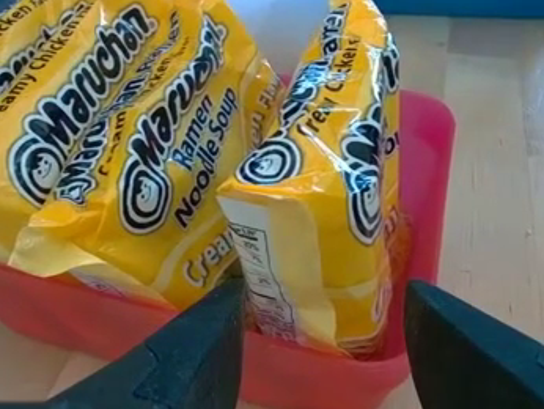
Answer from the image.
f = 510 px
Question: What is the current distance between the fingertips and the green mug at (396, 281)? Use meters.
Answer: I don't see any green mug in this image.

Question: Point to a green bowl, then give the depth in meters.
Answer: No green bowl in view, so I can't say.

